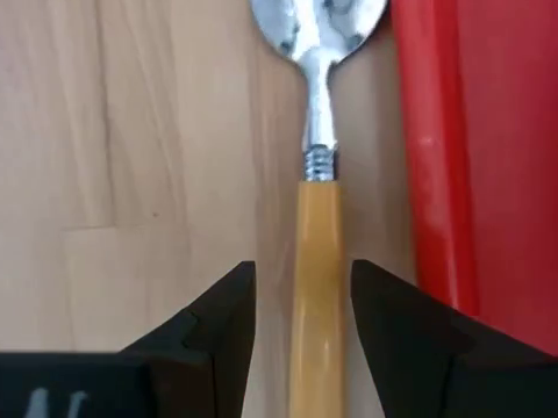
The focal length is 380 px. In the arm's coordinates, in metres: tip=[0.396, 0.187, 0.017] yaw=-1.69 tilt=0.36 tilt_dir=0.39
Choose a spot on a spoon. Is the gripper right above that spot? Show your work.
Spoon: pixel (316, 30)
Where the gripper would land: (301, 274)
Error right in the picture ≈ 0.004 m
Error up in the picture ≈ 0.071 m
Picture right, in the arm's axes = (cos(yaw), sin(yaw)) = (cos(-1.69), sin(-1.69)) = (-0.119, -0.993)
Picture up, in the arm's axes = (-sin(yaw), cos(yaw)) = (0.993, -0.119)
Move = error right × picture right + error up × picture up = 0.004 × (-0.119, -0.993) + 0.071 × (0.993, -0.119) = (0.070, -0.012) m
New position = tip + move = (0.396, 0.187) + (0.070, -0.012) = (0.466, 0.175) m
Distance to move = √(0.070² + (-0.012)²) = 0.071 m
Lined up (within 0.02 m)? 0.071 ≥ 0.02, so no
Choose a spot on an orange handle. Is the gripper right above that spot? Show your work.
Orange handle: pixel (316, 355)
Where the gripper would land: (301, 274)
Error right in the picture ≈ 0.005 m
Error up in the picture ≈ -0.024 m
Picture right, in the arm's axes = (cos(yaw), sin(yaw)) = (cos(-1.69), sin(-1.69)) = (-0.119, -0.993)
Picture up, in the arm's axes = (-sin(yaw), cos(yaw)) = (0.993, -0.119)
Move = error right × picture right + error up × picture up = 0.005 × (-0.119, -0.993) + (-0.024) × (0.993, -0.119) = (-0.024, -0.002) m
New position = tip + move = (0.396, 0.187) + (-0.024, -0.002) = (0.372, 0.185) m
Distance to move = √((-0.024)² + (-0.002)²) = 0.024 m
Lined up (within 0.02 m)? 0.024 ≥ 0.02, so no
